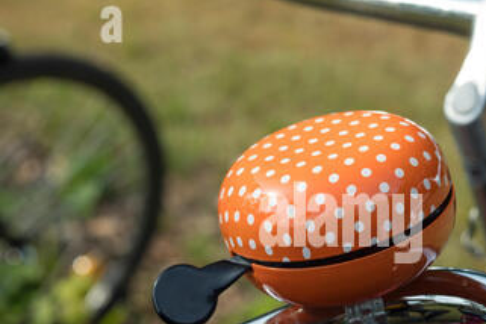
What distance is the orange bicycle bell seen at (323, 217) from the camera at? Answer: About 35.6 centimeters
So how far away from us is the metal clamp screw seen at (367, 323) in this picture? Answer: About 39.2 centimeters
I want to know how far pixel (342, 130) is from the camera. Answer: About 38.4 centimeters
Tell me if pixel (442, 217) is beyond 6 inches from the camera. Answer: Yes
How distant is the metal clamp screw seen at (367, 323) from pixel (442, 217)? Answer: About 4.8 centimeters
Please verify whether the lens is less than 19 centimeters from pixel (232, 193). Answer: No
